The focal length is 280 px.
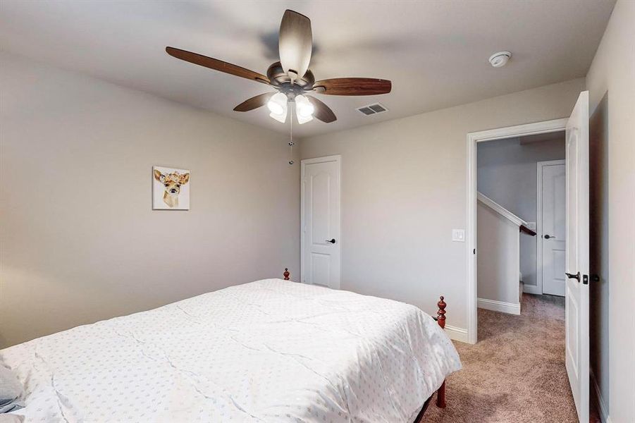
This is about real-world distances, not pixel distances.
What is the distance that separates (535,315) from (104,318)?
185 inches

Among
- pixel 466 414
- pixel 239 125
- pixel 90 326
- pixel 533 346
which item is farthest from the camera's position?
pixel 239 125

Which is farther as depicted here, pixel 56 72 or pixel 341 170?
pixel 341 170

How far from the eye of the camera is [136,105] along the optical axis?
2.57 m

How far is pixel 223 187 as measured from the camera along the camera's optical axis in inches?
128

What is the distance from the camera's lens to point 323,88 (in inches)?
70.1

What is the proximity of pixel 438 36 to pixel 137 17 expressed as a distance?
179 cm

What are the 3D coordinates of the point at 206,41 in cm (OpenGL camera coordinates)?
(-73, 112, -186)

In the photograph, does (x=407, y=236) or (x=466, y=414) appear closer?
(x=466, y=414)

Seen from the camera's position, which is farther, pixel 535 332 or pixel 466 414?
pixel 535 332

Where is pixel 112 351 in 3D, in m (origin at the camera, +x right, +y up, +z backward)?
(-0.90, -0.62, -1.25)

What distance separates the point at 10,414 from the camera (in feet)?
2.67

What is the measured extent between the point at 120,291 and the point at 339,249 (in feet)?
7.97

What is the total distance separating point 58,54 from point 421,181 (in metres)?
3.28

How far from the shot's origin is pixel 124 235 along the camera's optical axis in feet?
8.20

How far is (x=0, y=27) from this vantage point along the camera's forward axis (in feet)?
5.62

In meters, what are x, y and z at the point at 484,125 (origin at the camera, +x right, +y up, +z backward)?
(1.63, 0.84, -2.78)

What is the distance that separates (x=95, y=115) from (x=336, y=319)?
8.18ft

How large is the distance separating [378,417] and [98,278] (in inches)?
94.3

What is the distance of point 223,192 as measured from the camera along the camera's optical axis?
3.26 meters

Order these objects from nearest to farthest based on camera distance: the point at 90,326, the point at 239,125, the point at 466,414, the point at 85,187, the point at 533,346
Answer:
1. the point at 90,326
2. the point at 466,414
3. the point at 85,187
4. the point at 533,346
5. the point at 239,125

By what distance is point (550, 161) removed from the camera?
14.5ft

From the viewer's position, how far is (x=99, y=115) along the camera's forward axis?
236 centimetres
